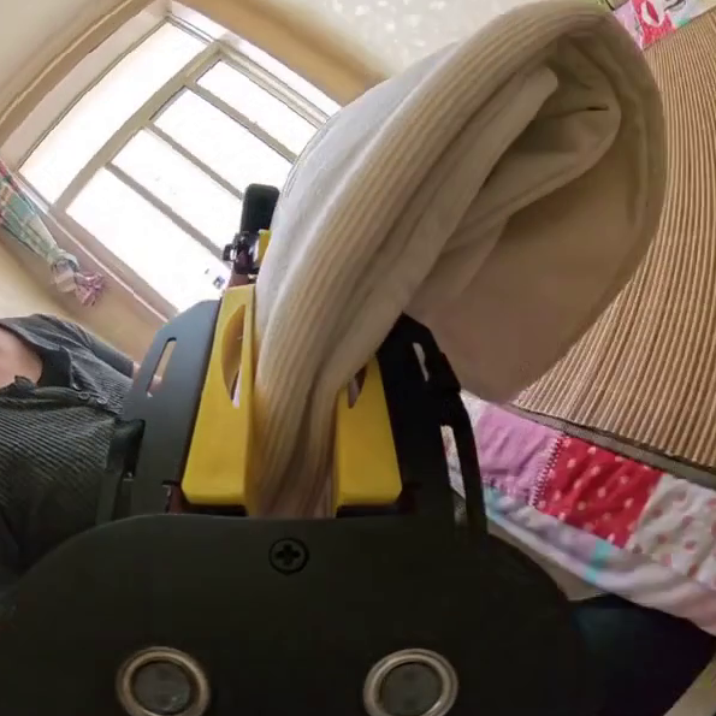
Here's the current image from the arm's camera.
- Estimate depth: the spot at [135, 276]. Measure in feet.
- 6.5 ft
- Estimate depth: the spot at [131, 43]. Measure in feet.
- 5.1 ft
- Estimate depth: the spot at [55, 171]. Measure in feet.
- 5.3 ft
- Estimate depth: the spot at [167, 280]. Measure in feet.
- 6.9 ft
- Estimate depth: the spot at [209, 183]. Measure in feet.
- 6.8 ft
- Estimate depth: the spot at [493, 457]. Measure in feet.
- 1.4 ft
